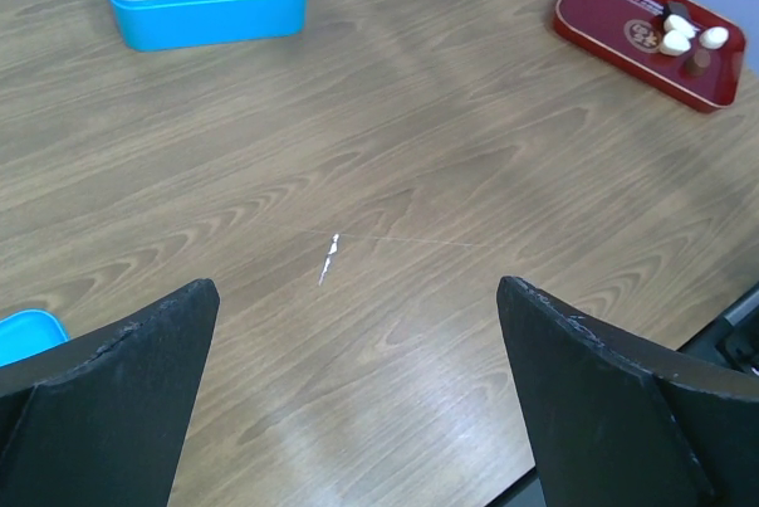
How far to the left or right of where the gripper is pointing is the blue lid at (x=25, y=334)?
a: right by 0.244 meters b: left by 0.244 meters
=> b
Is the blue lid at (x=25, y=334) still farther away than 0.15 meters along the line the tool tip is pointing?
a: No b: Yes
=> a
